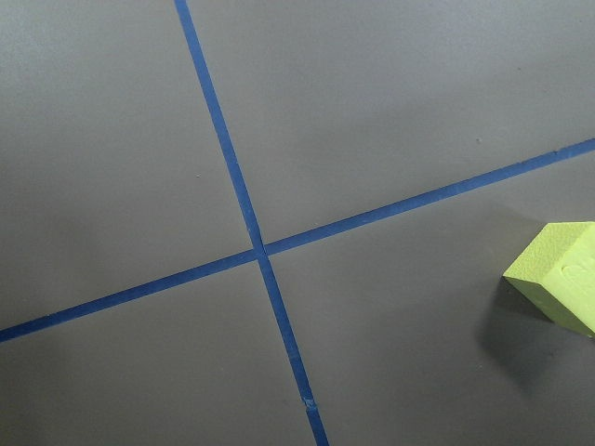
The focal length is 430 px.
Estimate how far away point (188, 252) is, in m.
0.367
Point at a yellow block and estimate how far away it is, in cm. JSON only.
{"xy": [552, 271], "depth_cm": 30.6}
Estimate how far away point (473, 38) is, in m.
0.369
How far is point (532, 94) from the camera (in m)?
0.367
